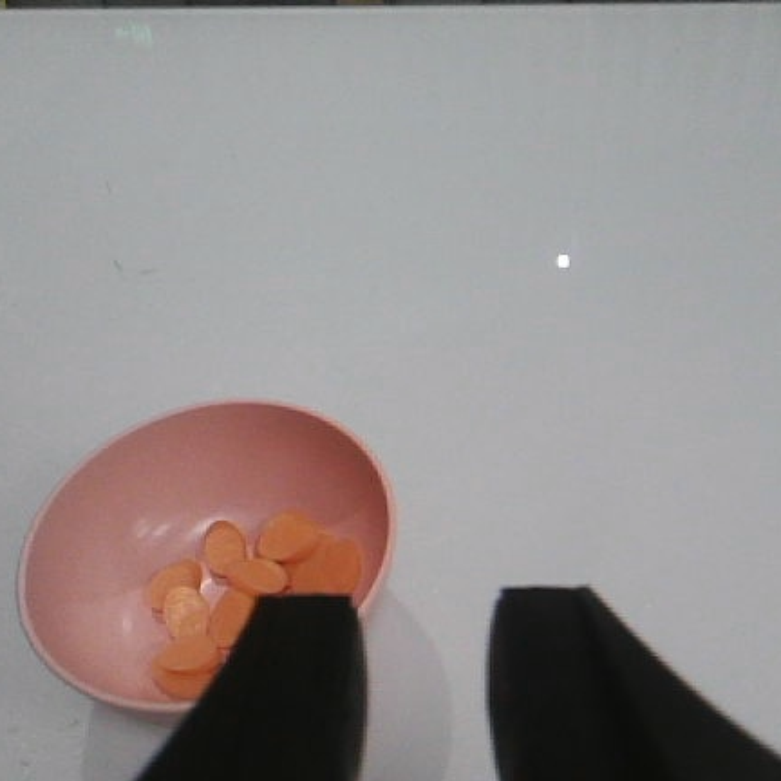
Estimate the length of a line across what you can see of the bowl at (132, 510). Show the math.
Physical size ≈ 13.7 cm
Opposite edges: (30, 638), (370, 454)
Apparent size = √((370 − 30)² + (638 − 454)²) = 387 px
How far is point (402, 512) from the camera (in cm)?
40.0
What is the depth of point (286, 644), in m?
0.101
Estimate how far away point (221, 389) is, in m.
0.463
